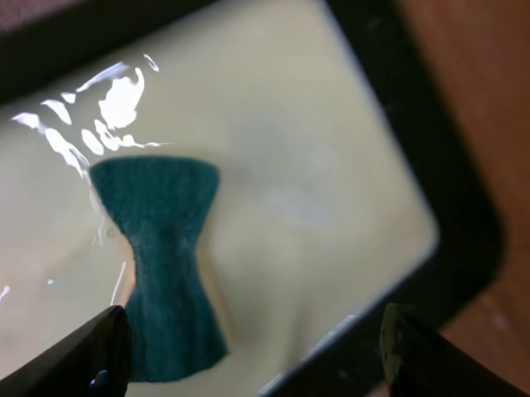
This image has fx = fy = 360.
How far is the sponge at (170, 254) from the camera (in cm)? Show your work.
Actual size ≈ 8.4 cm
Opposite edges: (150, 156), (194, 373)
Apparent size = √((194 - 150)² + (373 - 156)²) = 221 px
Distance from the camera = focal length · actual size / apparent size = 360 · 8.4 / 221 = 13.7 cm
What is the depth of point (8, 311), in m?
0.147
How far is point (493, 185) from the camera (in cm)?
22.8
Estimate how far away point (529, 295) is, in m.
0.237
